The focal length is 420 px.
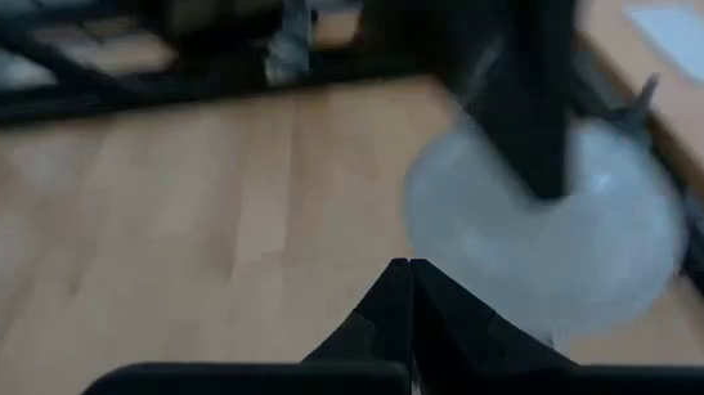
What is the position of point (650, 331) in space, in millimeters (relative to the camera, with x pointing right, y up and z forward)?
(201, -90, 271)

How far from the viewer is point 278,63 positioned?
0.495 m

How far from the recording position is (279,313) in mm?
313

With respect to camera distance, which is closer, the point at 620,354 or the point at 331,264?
the point at 620,354

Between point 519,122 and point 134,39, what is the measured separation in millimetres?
664

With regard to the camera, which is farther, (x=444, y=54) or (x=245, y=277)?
(x=245, y=277)

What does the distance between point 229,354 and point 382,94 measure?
12.67 inches

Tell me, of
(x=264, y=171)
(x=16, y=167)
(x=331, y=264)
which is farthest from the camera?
(x=16, y=167)

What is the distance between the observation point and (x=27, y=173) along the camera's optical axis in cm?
45.9

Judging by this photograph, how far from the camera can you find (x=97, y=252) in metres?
0.372

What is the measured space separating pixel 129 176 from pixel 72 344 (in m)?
0.178

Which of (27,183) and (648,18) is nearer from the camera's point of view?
(27,183)

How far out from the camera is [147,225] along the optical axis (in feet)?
1.269

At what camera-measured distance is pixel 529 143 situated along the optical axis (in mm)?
124

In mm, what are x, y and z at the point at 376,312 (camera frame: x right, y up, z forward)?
(4, -20, 74)

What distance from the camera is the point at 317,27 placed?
1.907ft

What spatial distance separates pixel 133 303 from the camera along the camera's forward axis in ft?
1.092

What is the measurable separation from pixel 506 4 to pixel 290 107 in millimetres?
393

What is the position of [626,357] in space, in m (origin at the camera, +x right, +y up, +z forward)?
(0.178, -0.104, 0.262)

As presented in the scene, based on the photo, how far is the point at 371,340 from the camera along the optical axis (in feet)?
0.210

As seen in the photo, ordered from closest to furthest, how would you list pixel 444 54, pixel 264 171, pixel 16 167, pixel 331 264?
pixel 444 54 → pixel 331 264 → pixel 264 171 → pixel 16 167

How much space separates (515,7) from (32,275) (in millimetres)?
419

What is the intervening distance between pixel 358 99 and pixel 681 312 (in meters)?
0.357
